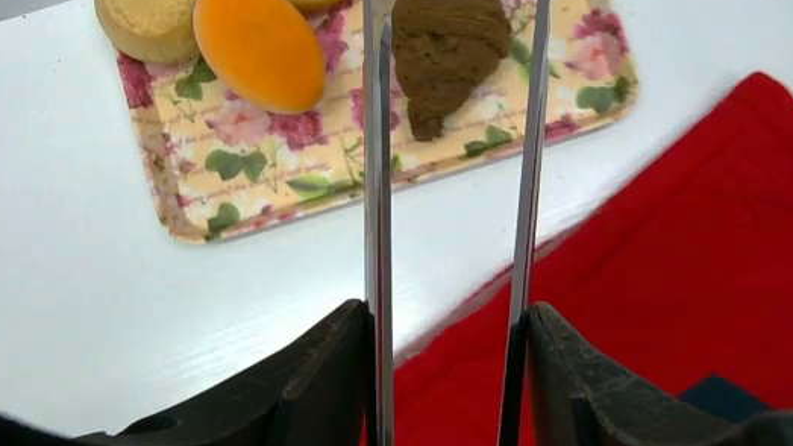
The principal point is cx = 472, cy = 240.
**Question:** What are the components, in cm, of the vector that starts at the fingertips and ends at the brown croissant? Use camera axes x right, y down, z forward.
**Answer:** [-0.6, -12.8, 17.0]

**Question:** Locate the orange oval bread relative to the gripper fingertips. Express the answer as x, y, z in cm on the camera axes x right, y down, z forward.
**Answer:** [-11.0, -12.2, 16.8]

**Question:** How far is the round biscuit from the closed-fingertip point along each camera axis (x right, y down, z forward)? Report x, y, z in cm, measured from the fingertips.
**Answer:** [-17.5, -14.8, 17.6]

